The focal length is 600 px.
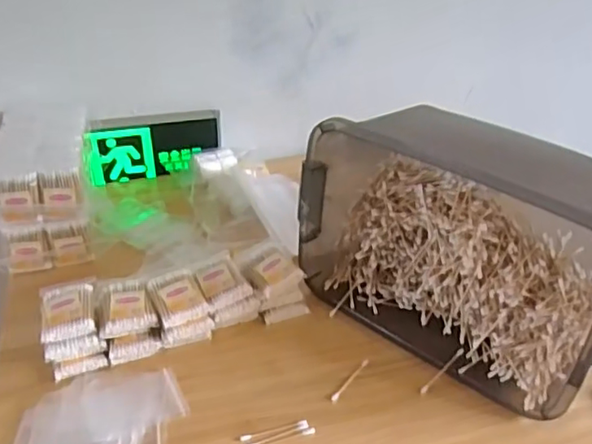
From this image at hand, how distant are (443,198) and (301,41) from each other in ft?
1.362

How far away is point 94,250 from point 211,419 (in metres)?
0.334

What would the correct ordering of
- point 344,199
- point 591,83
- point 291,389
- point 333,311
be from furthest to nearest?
point 591,83
point 344,199
point 333,311
point 291,389

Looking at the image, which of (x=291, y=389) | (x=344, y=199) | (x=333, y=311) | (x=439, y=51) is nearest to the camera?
(x=291, y=389)

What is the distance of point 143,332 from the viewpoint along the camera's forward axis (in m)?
0.696

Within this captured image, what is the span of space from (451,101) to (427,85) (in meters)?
0.110

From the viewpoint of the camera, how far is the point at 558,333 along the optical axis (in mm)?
650

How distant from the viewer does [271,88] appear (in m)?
1.037

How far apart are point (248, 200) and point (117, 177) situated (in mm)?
258

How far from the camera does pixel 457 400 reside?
661 millimetres

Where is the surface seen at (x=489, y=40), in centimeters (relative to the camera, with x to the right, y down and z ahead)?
(66.1, -61.9, 202.9)

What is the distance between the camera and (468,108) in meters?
2.156

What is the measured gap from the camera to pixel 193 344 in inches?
28.52

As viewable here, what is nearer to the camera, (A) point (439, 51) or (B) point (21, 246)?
(B) point (21, 246)

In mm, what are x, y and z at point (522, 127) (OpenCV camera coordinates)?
(798, -334, 2099)

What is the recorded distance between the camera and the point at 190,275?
0.740m

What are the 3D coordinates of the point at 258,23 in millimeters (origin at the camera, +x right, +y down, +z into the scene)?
(-62, -327, 981)

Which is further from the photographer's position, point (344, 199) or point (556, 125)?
point (556, 125)

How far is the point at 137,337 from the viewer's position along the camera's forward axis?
2.284ft

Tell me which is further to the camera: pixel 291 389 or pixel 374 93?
pixel 374 93

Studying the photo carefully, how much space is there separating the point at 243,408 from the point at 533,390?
31.4 cm

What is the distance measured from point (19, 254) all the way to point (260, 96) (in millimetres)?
472

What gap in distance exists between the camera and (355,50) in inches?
90.98
